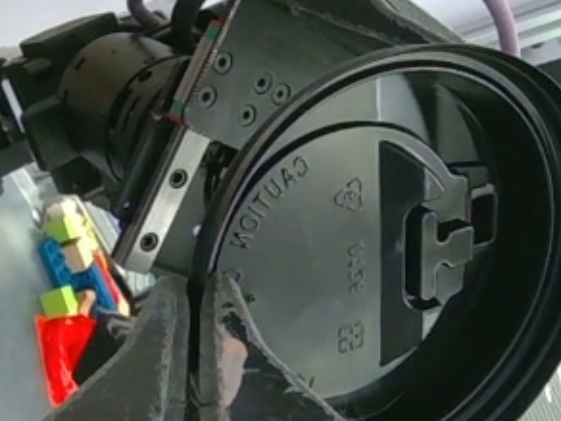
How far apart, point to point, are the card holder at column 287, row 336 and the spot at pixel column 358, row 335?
I don't see any card holder in this image.
